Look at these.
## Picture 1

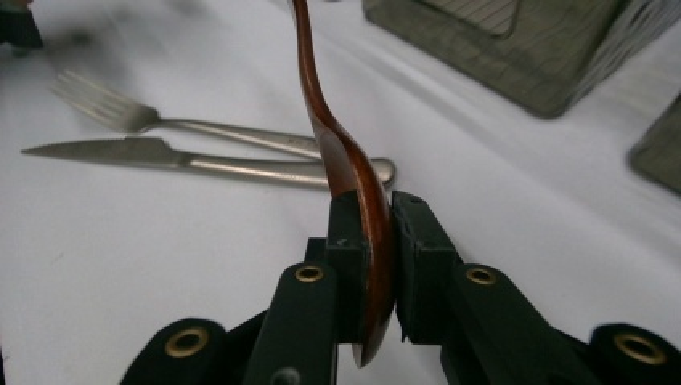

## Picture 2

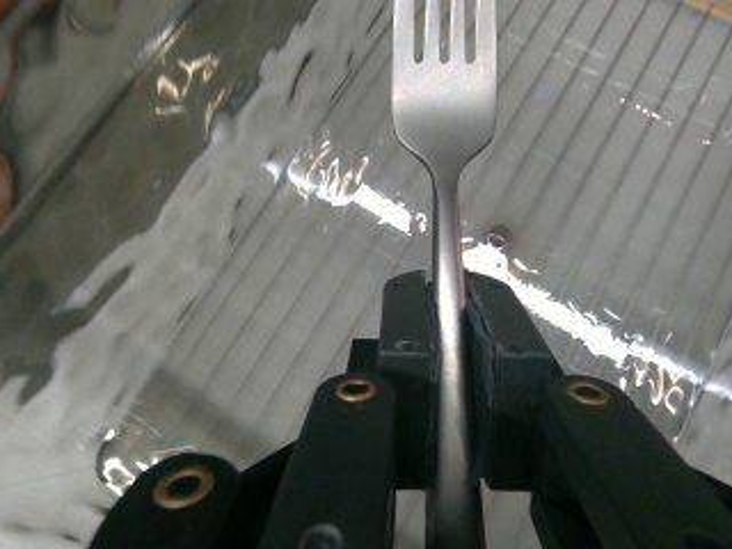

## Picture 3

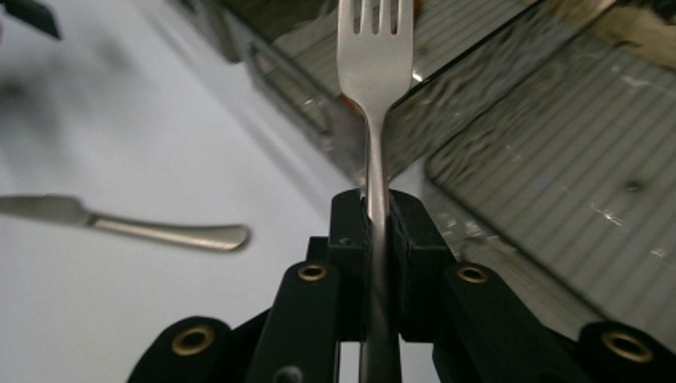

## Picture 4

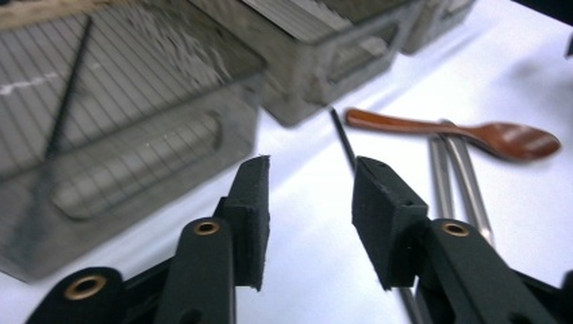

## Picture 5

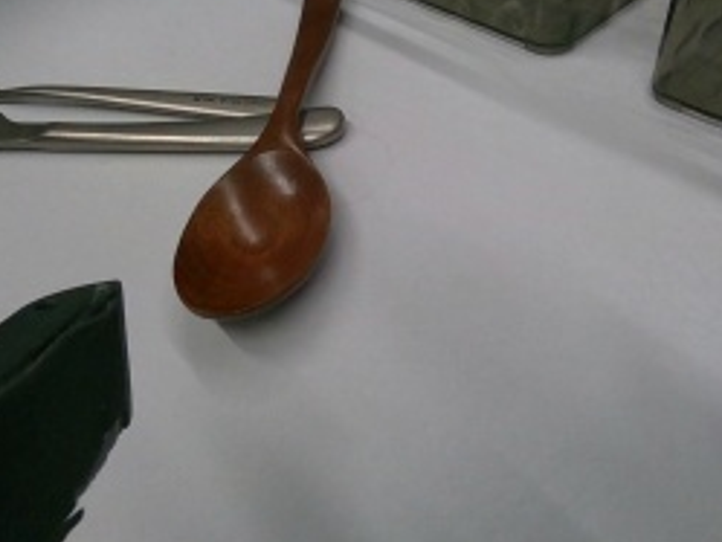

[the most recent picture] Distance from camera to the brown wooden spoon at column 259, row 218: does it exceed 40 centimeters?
No

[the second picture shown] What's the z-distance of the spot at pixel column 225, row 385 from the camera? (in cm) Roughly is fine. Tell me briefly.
Maybe 16 centimeters.

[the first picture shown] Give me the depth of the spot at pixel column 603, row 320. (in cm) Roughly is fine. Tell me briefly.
Somewhere near 12 centimeters.

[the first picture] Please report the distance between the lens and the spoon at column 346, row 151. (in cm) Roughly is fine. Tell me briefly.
Maybe 9 centimeters.

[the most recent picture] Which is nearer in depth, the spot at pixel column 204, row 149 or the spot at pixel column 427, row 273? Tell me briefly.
The spot at pixel column 427, row 273, I think.

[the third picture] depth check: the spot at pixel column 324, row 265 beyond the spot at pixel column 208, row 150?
No

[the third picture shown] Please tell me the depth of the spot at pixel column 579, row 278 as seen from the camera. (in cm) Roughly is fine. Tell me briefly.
19 centimeters from the camera.

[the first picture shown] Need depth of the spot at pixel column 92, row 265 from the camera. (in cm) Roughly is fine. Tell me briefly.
Roughly 17 centimeters.

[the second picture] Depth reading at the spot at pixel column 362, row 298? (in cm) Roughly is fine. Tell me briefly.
Its depth is about 16 centimeters.

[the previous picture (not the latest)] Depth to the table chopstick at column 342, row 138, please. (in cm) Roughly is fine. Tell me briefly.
24 centimeters, roughly.

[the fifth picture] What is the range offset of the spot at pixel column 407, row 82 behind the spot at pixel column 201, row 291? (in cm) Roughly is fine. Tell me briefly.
The spot at pixel column 407, row 82 is 7 centimeters farther back.

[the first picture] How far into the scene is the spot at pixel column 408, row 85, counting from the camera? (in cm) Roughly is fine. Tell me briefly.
I'd estimate 20 centimeters.

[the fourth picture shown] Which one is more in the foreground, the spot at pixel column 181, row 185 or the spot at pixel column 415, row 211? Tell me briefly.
Pretty sure it's the spot at pixel column 415, row 211.

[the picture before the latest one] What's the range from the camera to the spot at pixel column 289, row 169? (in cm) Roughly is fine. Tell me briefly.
It's roughly 22 centimeters from the lens.

